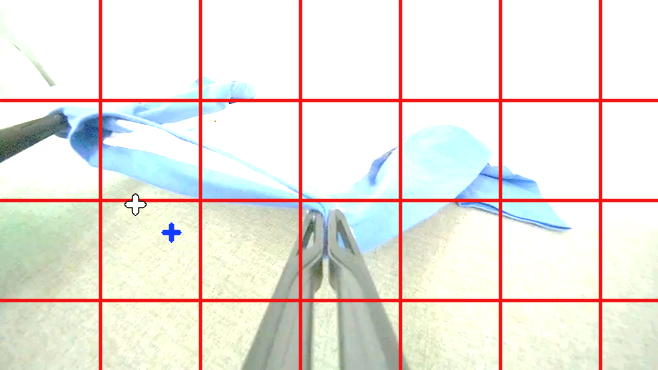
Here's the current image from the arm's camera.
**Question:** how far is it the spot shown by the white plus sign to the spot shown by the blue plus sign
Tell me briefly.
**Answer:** Straight line: 6 centimetres.

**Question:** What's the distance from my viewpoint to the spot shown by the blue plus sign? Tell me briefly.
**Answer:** It's 23 centimetres away.

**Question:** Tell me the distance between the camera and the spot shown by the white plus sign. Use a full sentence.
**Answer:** The camera is 25 centimetres from the spot shown by the white plus sign.

